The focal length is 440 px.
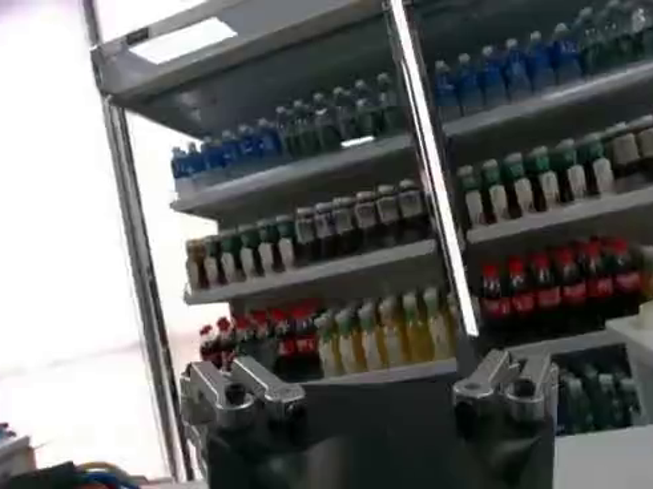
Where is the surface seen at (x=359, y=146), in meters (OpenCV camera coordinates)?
(0.111, -0.320, 1.451)

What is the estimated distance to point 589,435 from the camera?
1.713 feet

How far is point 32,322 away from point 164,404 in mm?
1025

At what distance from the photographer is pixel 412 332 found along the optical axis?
134.2cm

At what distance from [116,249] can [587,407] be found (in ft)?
7.656

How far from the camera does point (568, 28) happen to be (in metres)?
1.290

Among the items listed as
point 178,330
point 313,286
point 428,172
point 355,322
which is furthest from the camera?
point 178,330

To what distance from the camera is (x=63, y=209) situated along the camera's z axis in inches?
102.73

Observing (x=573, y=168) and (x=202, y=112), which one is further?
(x=202, y=112)

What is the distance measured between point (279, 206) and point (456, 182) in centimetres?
77.6

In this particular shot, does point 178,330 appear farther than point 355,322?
Yes

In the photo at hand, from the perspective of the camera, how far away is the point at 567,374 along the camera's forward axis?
1255 mm

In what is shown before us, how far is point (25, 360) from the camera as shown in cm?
268.4

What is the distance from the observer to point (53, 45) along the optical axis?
2656mm

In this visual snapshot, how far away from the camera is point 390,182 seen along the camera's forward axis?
1645 millimetres

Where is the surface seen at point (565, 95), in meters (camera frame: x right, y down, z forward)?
(0.703, -0.438, 1.249)

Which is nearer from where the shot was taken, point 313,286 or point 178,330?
point 313,286

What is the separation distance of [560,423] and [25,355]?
286.2cm

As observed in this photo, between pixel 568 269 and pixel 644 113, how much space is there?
675 mm

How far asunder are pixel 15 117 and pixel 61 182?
0.535 meters

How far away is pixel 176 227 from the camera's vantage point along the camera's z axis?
2349 mm

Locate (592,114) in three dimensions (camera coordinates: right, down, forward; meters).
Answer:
(0.880, -0.428, 1.400)

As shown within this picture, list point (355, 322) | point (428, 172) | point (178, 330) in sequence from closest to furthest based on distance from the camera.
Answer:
point (428, 172), point (355, 322), point (178, 330)
